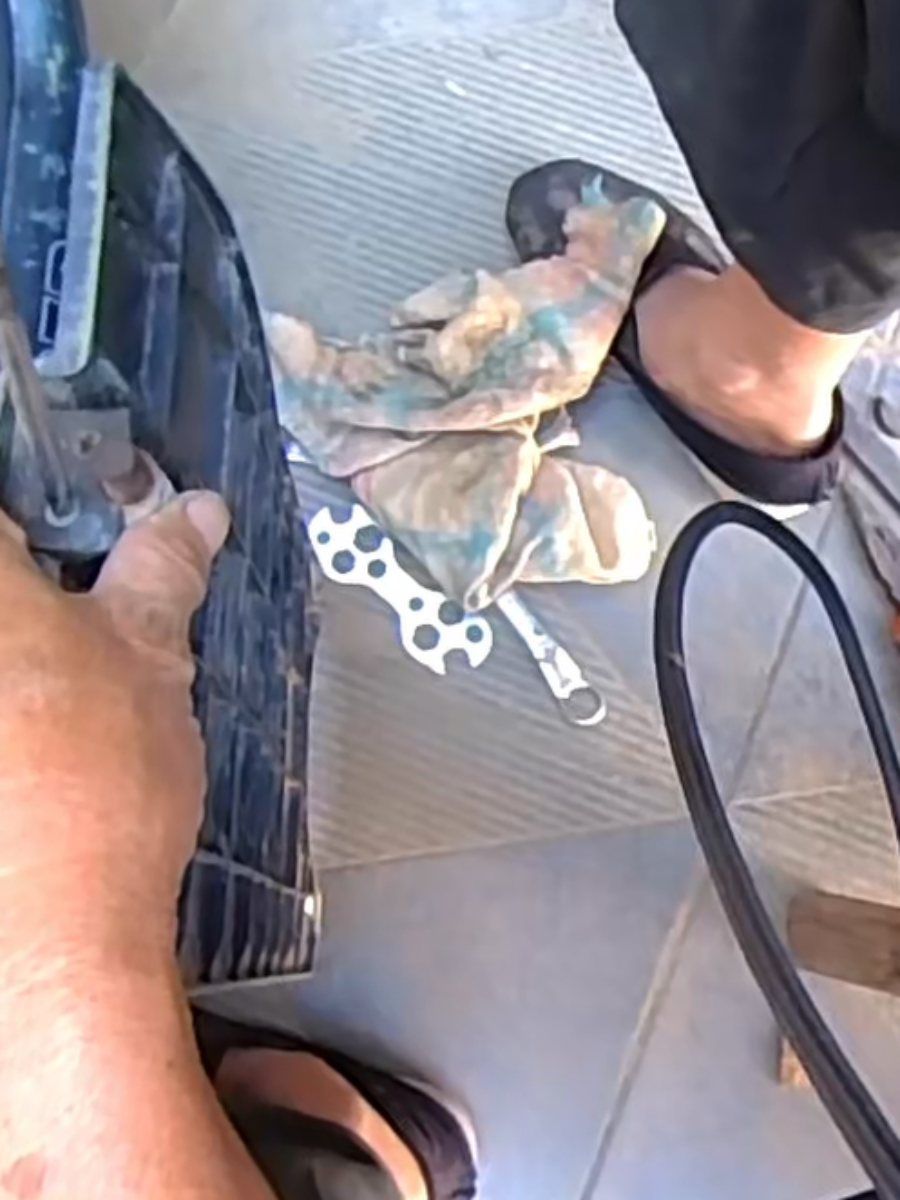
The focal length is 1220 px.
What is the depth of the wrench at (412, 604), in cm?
71.3
